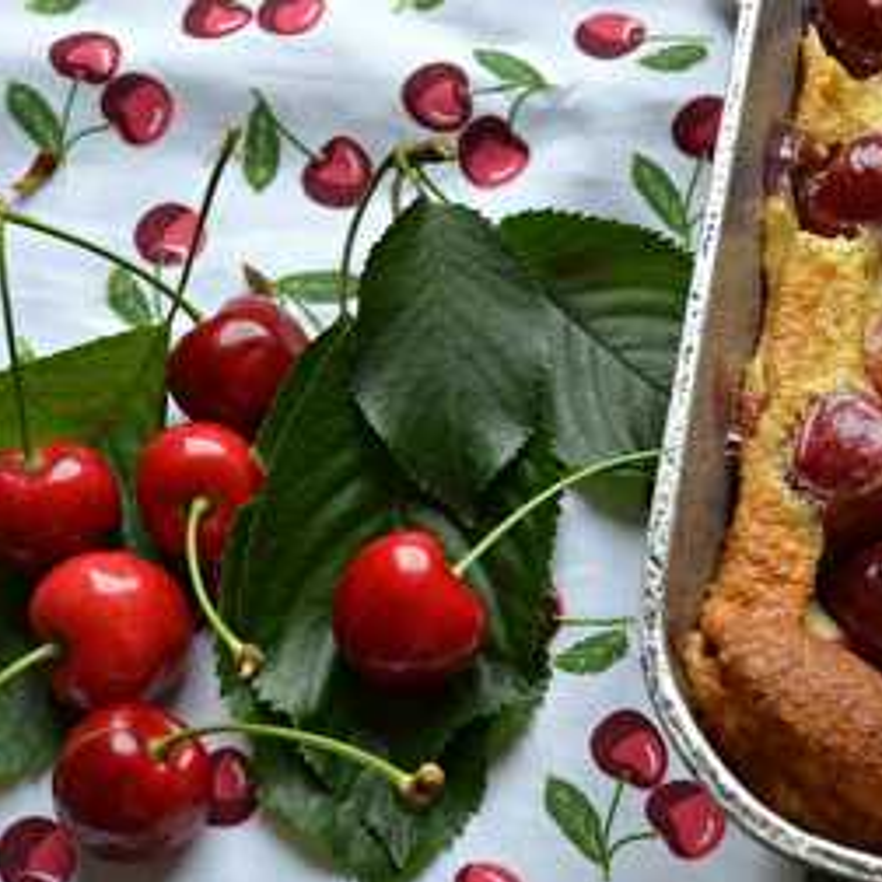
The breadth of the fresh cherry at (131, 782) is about 22 millimeters.
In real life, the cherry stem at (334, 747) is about 38 millimeters long.
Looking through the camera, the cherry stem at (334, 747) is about 457 millimeters away.
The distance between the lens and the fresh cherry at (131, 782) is 459 millimeters.
